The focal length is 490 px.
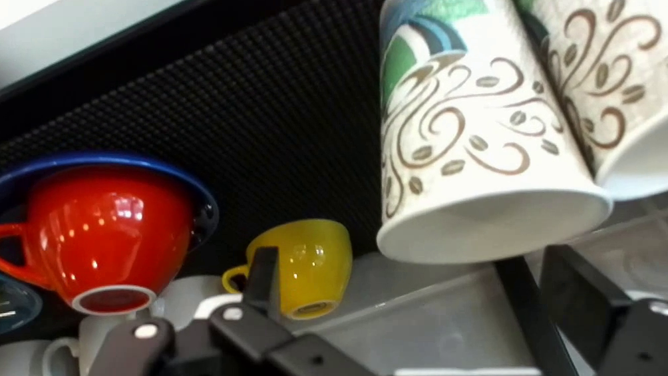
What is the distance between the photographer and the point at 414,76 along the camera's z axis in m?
0.190

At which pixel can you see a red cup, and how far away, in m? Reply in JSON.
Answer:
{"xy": [112, 230], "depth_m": 0.258}

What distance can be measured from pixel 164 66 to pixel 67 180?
0.085 meters

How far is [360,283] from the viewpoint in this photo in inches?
19.04

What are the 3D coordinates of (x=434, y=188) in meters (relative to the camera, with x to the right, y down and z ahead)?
(0.033, 0.000, 0.165)

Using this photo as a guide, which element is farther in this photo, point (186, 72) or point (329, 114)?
point (329, 114)

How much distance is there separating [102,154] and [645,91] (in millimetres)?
229

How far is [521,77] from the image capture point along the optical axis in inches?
7.05

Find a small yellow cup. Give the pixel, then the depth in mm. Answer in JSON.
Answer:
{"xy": [312, 270], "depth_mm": 391}

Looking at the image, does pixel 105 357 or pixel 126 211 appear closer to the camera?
pixel 105 357

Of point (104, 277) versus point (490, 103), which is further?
point (104, 277)

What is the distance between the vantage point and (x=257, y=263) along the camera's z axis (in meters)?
0.142

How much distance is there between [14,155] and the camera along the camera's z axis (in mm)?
253

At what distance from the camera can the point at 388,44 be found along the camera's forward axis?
21.3 cm

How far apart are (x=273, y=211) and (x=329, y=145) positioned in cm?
8.4

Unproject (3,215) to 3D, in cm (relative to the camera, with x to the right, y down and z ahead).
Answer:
(-18.6, 1.5, 27.0)

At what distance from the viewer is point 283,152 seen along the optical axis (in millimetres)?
307

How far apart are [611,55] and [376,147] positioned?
0.588 ft

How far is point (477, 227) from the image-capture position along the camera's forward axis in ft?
0.661
